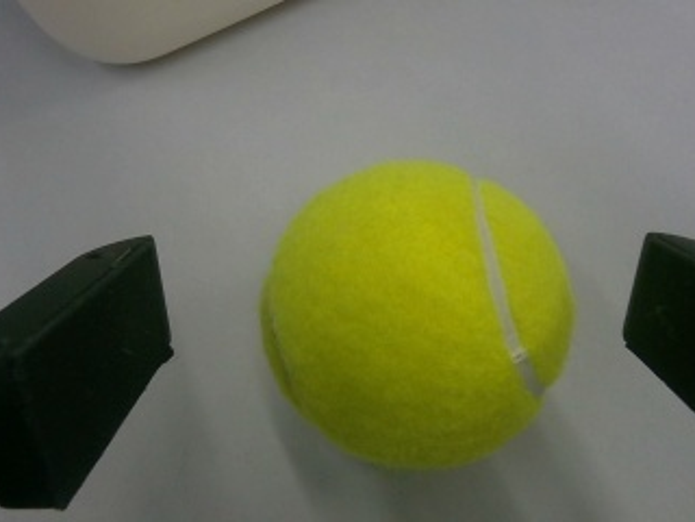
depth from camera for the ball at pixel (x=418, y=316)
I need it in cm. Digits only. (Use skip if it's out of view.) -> 7.7
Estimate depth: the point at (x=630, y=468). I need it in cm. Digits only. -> 12.2
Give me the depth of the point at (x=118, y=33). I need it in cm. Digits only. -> 16.3
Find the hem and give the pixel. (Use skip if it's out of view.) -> skip
